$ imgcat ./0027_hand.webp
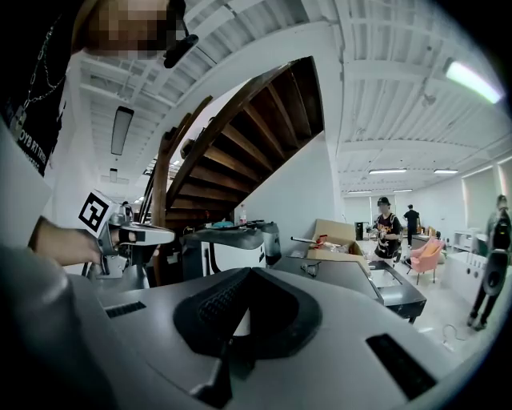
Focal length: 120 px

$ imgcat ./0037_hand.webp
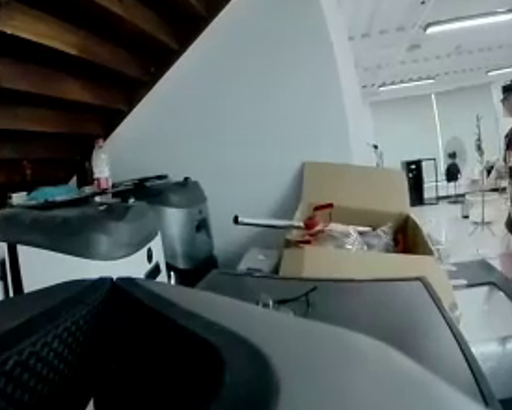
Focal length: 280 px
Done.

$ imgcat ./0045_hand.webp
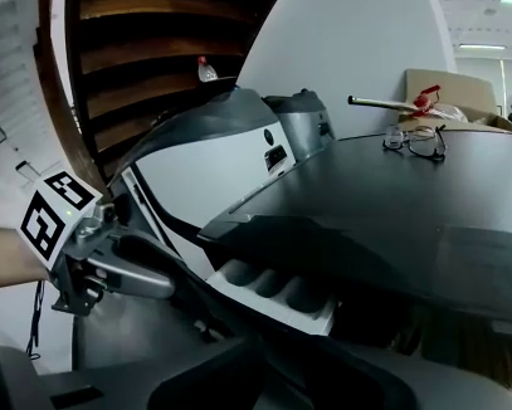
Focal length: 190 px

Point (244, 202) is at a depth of 0.3 meters.
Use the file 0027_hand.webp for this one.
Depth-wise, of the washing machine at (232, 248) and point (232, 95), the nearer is the washing machine at (232, 248).
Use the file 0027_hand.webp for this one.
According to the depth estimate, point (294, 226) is 1.9 meters from the camera.
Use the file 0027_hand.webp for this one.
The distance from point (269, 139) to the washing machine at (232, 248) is 1.3 meters.
